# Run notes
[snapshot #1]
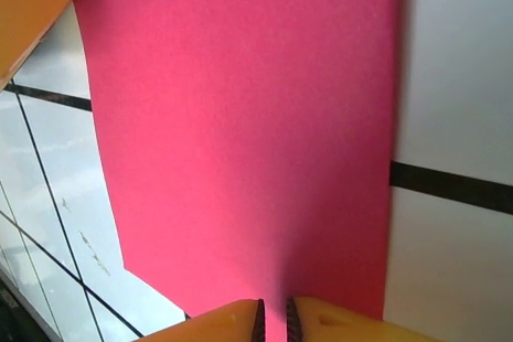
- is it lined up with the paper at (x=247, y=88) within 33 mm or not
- Nope
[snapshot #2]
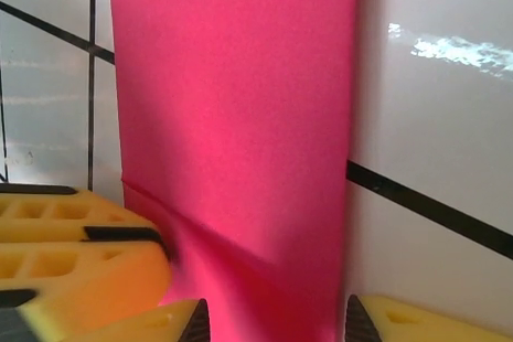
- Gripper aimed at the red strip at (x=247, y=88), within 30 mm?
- Nope
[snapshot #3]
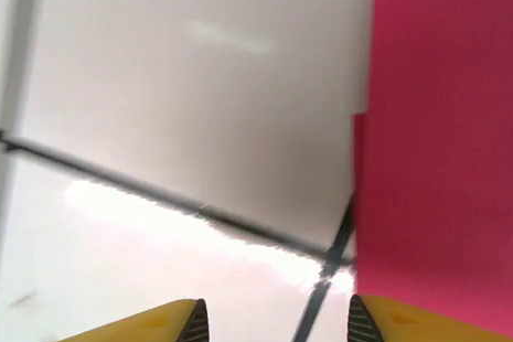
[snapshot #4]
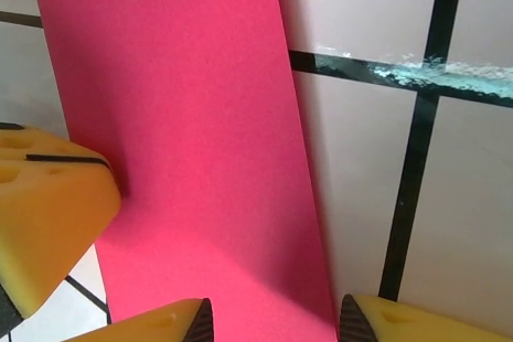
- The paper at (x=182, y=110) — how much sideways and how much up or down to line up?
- Move 25 mm to the left and 33 mm up.
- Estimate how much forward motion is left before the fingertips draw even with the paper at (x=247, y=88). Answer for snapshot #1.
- Approximately 8 mm.
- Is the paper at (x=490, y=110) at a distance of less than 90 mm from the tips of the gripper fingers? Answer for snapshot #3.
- Yep
